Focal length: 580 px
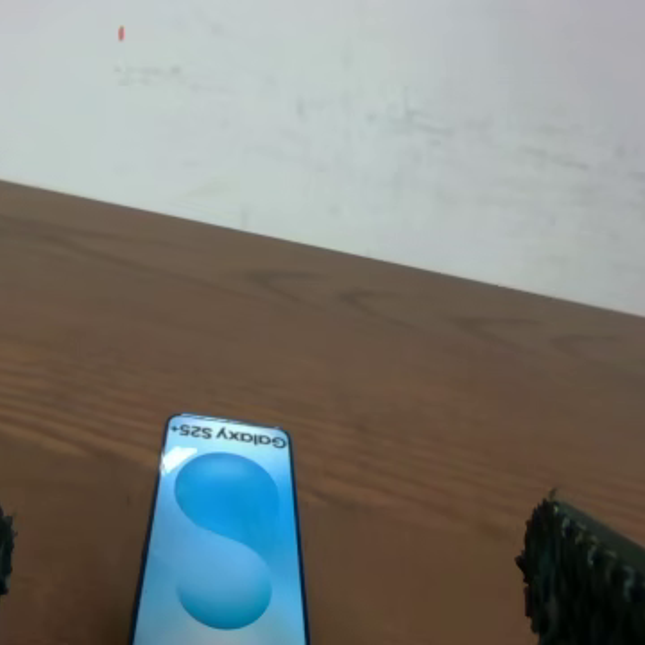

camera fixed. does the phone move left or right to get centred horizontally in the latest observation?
Right
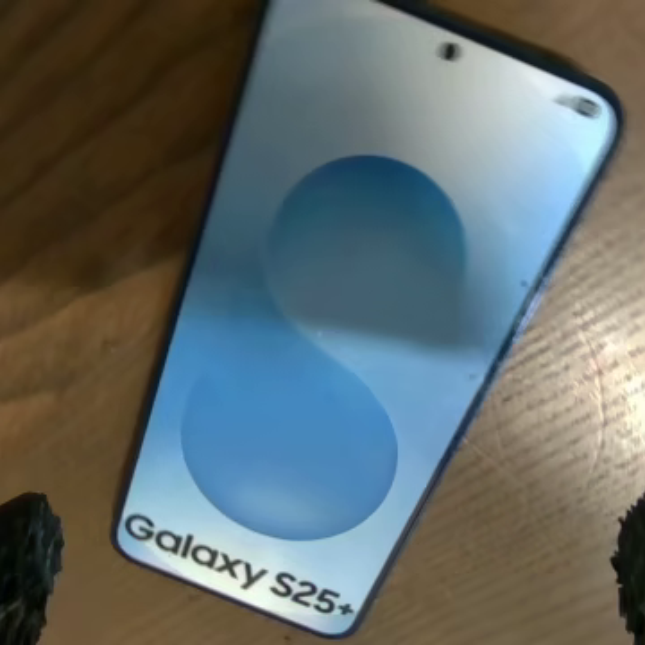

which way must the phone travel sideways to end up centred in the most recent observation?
Left
